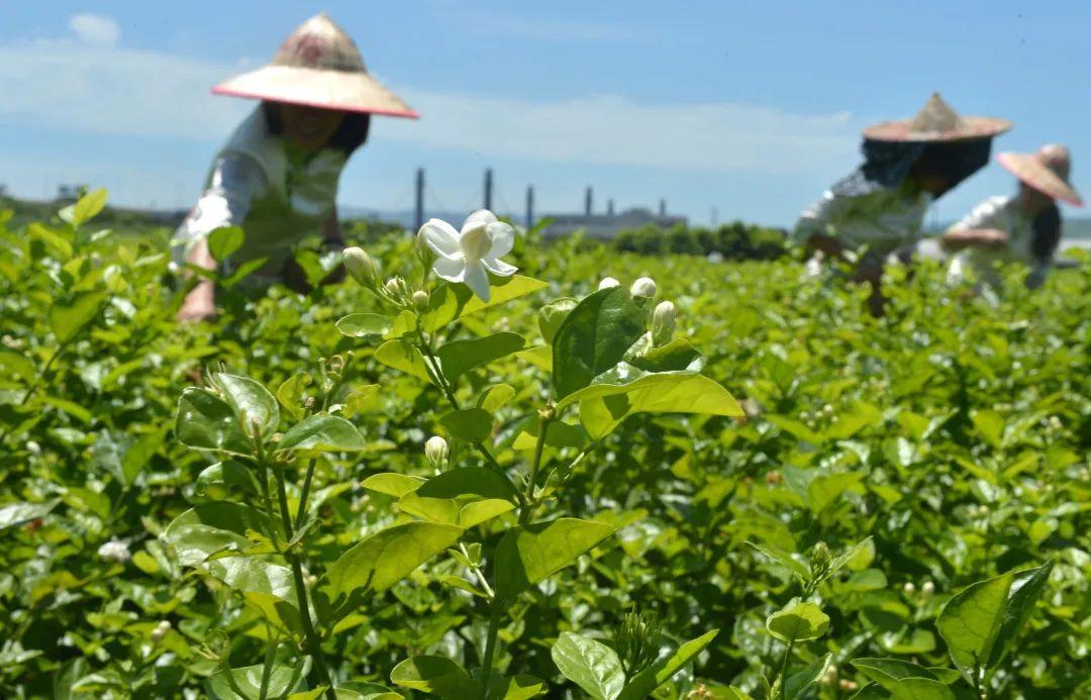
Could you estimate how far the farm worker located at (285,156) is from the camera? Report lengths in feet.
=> 11.0ft.
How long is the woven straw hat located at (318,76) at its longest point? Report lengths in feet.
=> 1.4ft.
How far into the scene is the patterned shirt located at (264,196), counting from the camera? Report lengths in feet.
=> 10.8ft.
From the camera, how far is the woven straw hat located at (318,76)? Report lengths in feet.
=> 10.9ft.
